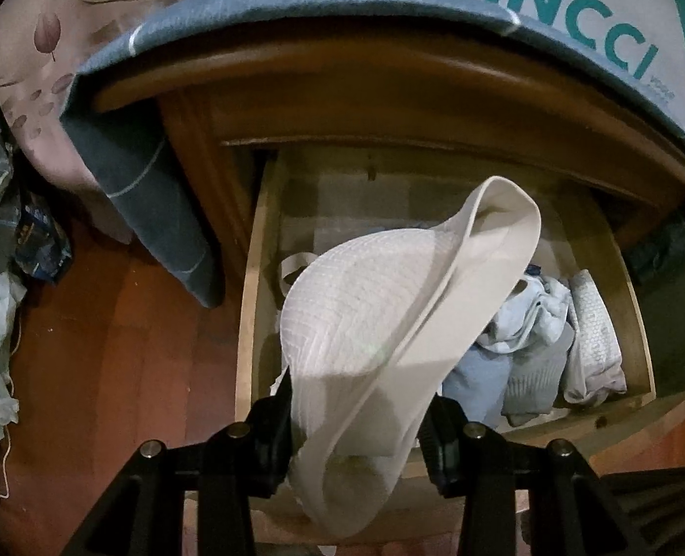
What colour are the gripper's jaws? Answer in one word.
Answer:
Black
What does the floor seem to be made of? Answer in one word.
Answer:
Wood
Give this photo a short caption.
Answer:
Gripper holding fabric over an open drawer
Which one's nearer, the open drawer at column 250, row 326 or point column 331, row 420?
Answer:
Point column 331, row 420.
